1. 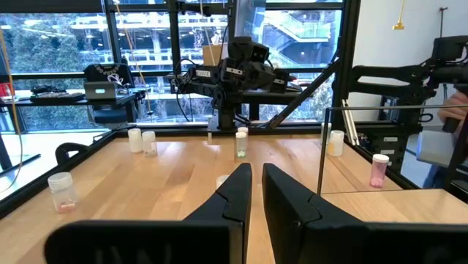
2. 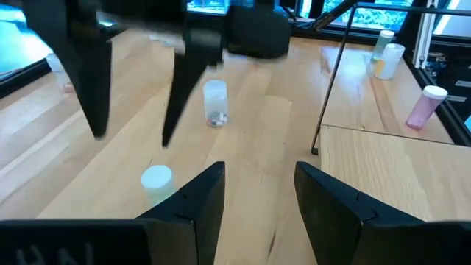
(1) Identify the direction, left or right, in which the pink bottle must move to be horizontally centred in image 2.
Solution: left
